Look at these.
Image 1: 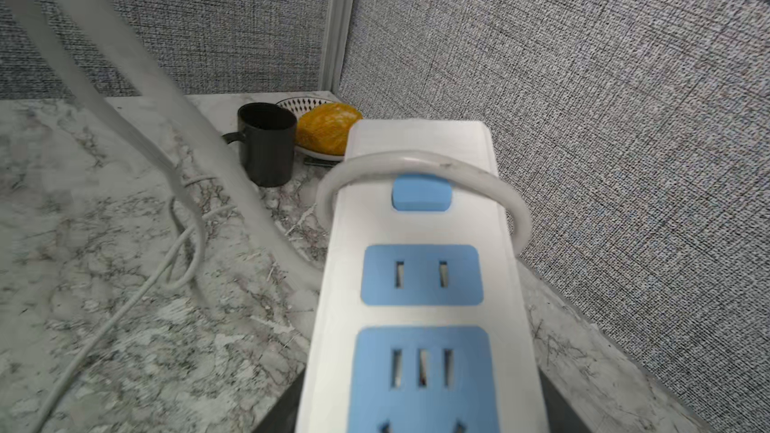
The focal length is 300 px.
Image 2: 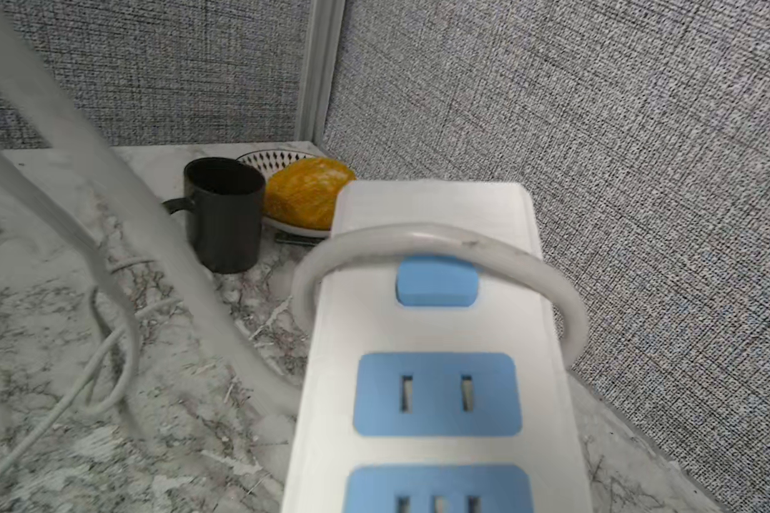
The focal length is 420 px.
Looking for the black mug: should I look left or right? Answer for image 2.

Left

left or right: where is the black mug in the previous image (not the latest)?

Left

